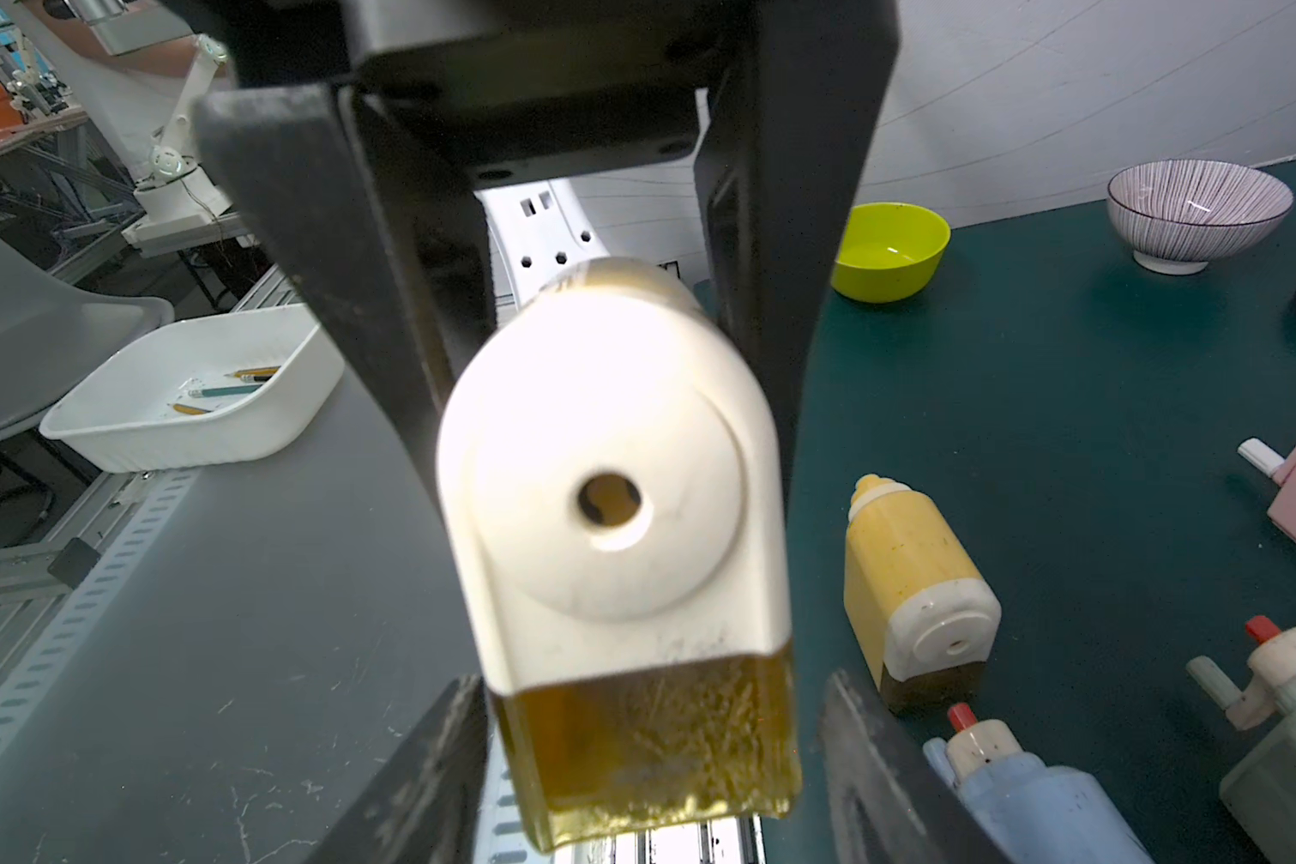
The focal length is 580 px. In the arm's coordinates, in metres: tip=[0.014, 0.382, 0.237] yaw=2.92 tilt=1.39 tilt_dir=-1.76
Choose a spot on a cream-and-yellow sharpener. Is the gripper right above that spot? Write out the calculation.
Cream-and-yellow sharpener: pixel (610, 443)
Where the gripper would land: (649, 708)
Gap right in the picture ≈ 0.004 m
Gap up in the picture ≈ 0.005 m
Picture right, in the arm's axes = (cos(yaw), sin(yaw)) = (cos(2.92), sin(2.92)) = (-0.976, 0.220)
Picture up, in the arm's axes = (-sin(yaw), cos(yaw)) = (-0.220, -0.976)
Move = gap right × picture right + gap up × picture up = 0.004 × (-0.976, 0.220) + 0.005 × (-0.220, -0.976) = (-0.005, -0.004) m
New position = tip + move = (0.014, 0.382) + (-0.005, -0.004) = (0.009, 0.378) m
Distance to move = √((-0.005)² + (-0.004)²) = 0.006 m
Lined up (within 0.02 m)? 0.006 < 0.02, so yes
